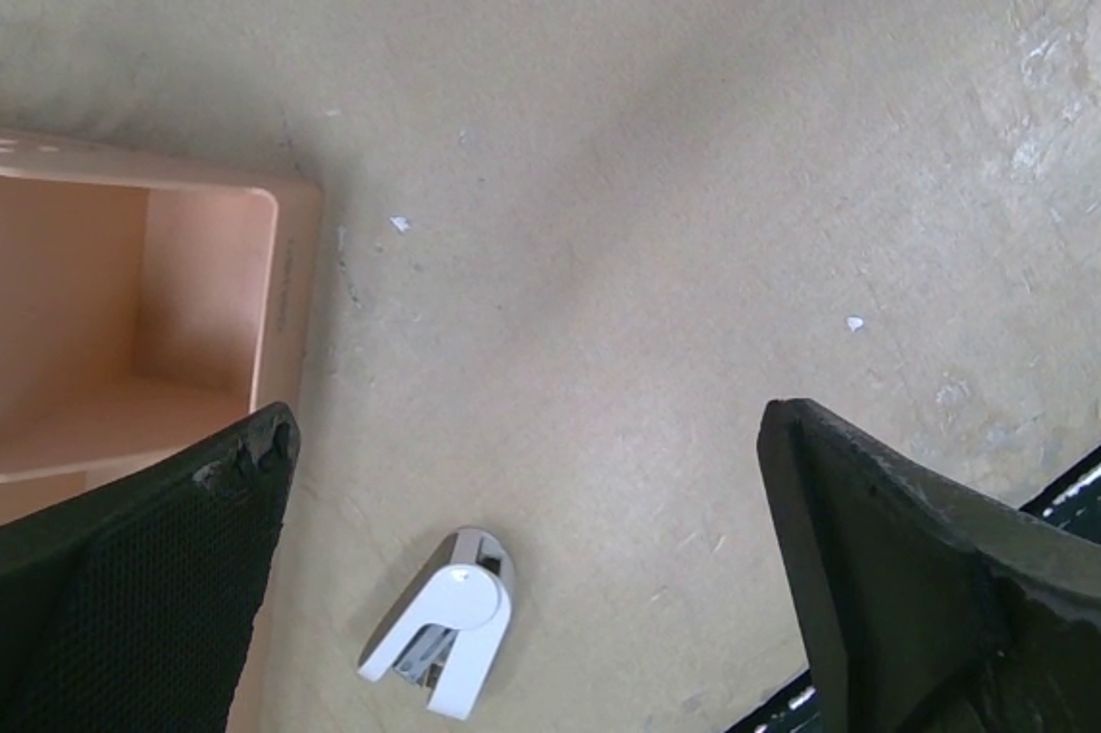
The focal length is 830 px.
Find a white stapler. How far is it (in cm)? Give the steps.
Position in the image: (435, 641)
Edge pixels: (416, 683), (490, 535)
Size in pixels = sqrt((490 - 416)^2 + (683 - 535)^2) = 165 px
Actual size ≈ 5.9 cm
Depth = focal length * actual size / size in pixels = 830 * 5.9 / 165 = 29.7 cm
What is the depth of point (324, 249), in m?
0.294
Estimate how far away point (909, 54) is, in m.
0.280
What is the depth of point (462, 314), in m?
0.297
